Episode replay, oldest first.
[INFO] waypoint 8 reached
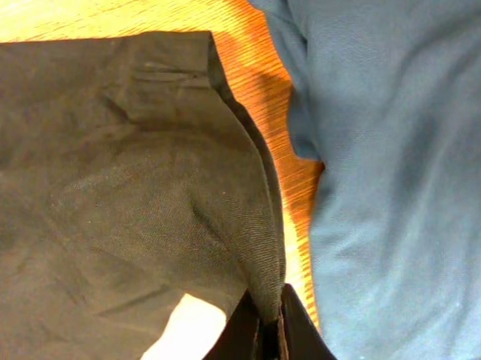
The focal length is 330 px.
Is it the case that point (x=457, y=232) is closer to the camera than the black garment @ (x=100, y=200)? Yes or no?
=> no
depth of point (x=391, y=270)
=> 28 centimetres
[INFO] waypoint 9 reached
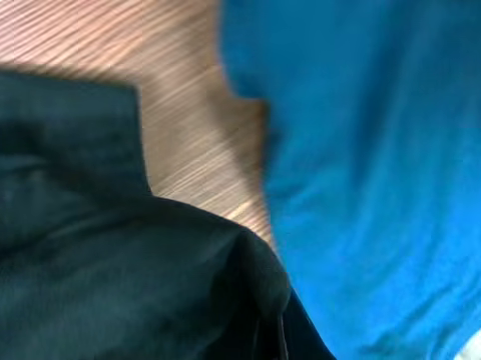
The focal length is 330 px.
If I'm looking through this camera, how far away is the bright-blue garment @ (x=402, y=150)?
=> 25 centimetres
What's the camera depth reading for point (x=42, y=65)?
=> 19 centimetres
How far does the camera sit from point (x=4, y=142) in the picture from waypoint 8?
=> 24 centimetres
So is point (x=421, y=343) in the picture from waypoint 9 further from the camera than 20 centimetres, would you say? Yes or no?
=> yes
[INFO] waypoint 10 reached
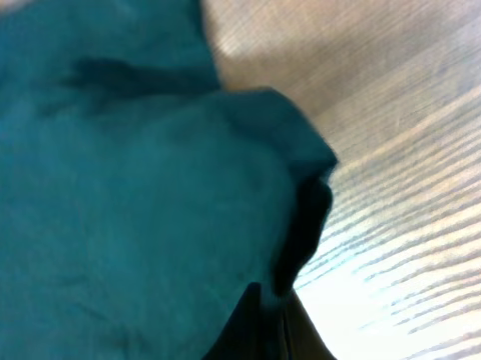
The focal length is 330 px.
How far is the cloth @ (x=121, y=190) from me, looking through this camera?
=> 22 centimetres
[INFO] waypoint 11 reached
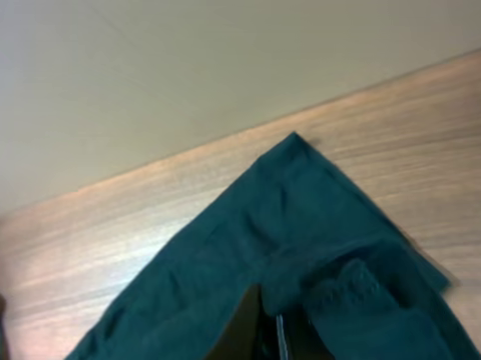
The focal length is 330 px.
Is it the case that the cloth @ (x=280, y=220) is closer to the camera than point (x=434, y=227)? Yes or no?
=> no
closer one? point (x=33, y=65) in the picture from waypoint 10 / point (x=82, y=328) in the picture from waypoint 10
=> point (x=33, y=65) in the picture from waypoint 10
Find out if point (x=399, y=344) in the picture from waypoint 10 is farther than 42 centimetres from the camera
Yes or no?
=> no
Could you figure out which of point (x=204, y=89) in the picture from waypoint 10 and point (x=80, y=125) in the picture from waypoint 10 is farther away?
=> point (x=80, y=125) in the picture from waypoint 10
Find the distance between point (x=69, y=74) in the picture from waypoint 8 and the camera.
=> 24 centimetres
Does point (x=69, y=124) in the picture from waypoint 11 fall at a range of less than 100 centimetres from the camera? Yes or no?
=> yes
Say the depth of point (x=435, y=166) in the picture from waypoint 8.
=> 28 centimetres
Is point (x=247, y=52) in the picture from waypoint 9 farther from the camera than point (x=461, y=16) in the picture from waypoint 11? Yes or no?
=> no
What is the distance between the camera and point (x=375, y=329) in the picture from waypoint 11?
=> 32 centimetres
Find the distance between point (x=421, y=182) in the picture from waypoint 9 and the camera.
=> 27 centimetres
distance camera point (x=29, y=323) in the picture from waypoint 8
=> 25 centimetres
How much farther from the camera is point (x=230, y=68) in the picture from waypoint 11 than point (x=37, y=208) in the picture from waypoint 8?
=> 18 centimetres
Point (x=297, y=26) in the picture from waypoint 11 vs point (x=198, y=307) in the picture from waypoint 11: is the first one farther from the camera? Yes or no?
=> no
